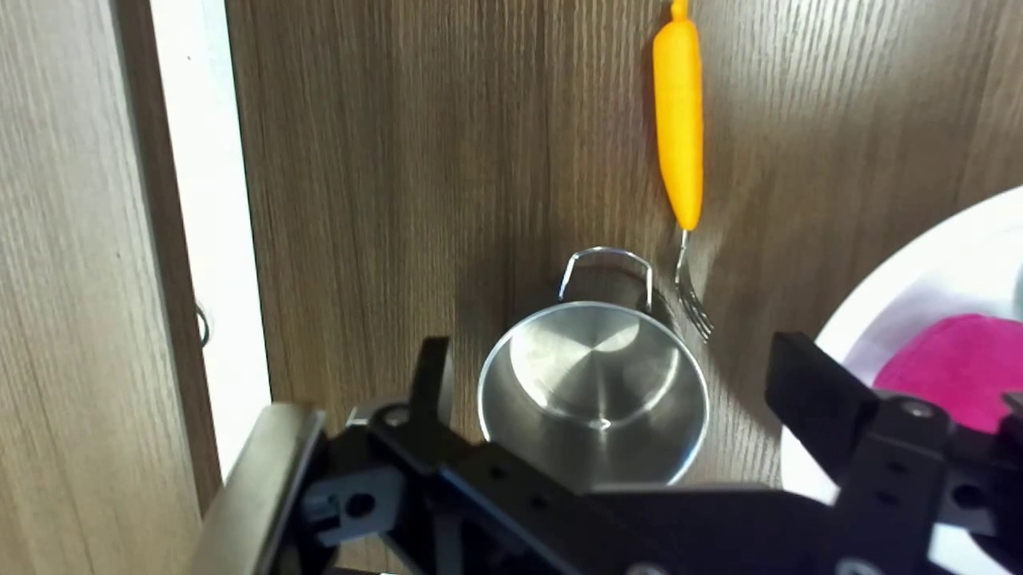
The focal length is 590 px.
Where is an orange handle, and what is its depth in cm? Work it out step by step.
Location: (676, 42)
Edge pixels: (656, 116), (702, 114)
Apparent size = √((702 - 656)² + (116 - 114)²) = 46 px
Physical size ≈ 1.9 cm
Depth = focal length · physical size / apparent size = 590 · 1.9 / 46 = 24.4 cm
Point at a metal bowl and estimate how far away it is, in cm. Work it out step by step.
Location: (591, 398)
Edge pixels: (502, 338), (696, 453)
Apparent size = √((696 - 502)² + (453 - 338)²) = 226 px
Physical size ≈ 11.0 cm
Depth = focal length · physical size / apparent size = 590 · 11.0 / 226 = 28.7 cm
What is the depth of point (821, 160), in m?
0.259
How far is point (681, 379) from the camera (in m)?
0.297
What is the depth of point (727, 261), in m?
0.280
